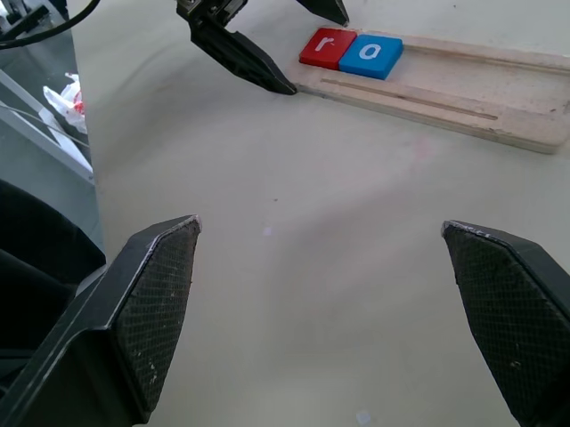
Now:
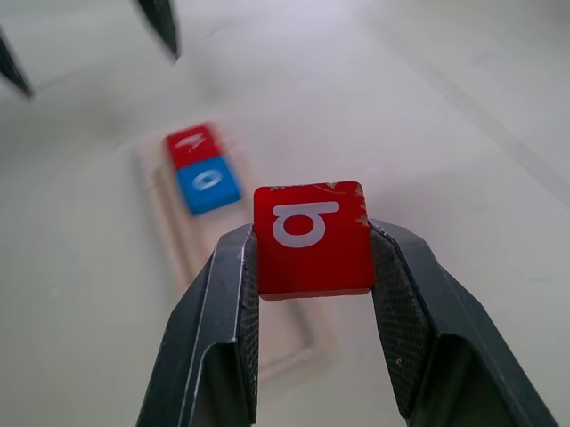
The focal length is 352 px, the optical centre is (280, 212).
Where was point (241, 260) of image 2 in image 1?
on the gripper
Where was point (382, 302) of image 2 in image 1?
on the gripper
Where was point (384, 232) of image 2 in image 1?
on the gripper
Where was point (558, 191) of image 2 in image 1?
out of view
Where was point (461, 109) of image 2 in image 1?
out of view
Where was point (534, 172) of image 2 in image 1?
out of view
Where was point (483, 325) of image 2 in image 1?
on the gripper
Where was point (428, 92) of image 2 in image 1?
out of view
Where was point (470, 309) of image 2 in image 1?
on the gripper
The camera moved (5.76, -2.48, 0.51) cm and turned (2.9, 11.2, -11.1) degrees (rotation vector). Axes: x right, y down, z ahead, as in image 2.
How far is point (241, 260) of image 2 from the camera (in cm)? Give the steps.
Same point in image 1: it moves with the camera, so can't triangulate
Depth ≈ 7.8 cm
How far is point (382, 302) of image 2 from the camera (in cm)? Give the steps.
Same point in image 1: it moves with the camera, so can't triangulate
Depth ≈ 8.6 cm
